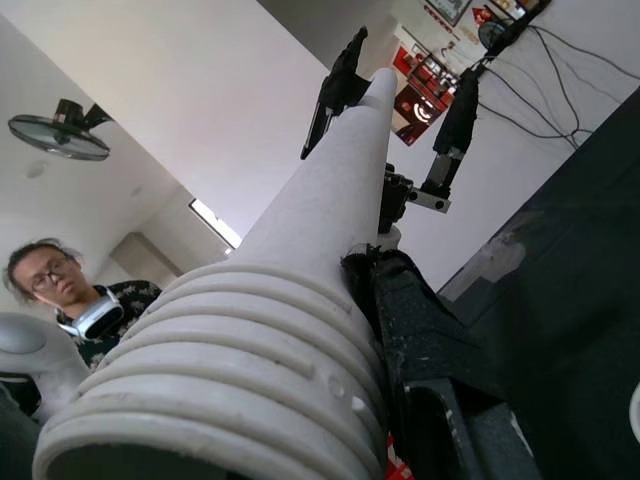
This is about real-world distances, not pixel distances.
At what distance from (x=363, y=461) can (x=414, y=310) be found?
0.026 metres

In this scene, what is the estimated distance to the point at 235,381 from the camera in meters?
0.063

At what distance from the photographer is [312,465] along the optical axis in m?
0.061

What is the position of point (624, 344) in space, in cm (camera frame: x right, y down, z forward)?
(19.3, 6.9, 25.7)

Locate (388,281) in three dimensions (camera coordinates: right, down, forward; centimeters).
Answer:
(1.4, 0.9, 8.1)

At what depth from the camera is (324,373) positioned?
6.9 cm

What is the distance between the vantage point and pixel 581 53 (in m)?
1.155

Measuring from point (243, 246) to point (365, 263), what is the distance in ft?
0.095

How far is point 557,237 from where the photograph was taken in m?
0.454

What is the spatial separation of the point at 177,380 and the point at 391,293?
0.041 m

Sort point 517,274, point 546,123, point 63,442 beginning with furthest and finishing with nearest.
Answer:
point 546,123, point 517,274, point 63,442

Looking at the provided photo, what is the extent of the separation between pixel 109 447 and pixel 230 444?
21 millimetres

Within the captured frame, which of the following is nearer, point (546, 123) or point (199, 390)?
point (199, 390)

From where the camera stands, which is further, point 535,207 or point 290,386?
point 535,207

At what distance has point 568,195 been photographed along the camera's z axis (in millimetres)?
546

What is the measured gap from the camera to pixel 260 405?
62mm

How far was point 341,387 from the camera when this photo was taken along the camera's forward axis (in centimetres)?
6.9

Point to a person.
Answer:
(70,300)
